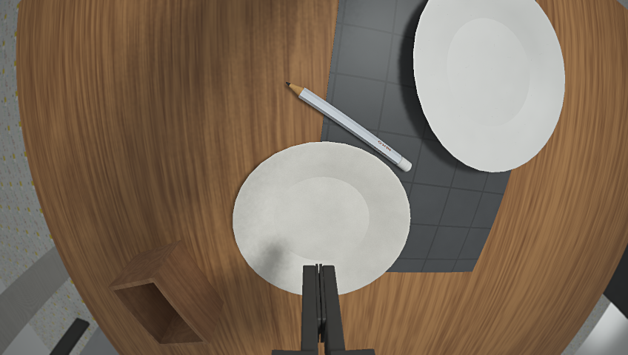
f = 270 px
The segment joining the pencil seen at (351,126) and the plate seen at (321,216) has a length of 88 millimeters.
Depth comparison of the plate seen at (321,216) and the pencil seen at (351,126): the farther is the plate.
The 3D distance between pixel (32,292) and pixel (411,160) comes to 1567 millimeters.
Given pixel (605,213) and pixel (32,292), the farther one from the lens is pixel (32,292).
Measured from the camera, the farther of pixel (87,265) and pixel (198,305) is pixel (87,265).
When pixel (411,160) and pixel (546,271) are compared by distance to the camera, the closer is pixel (411,160).
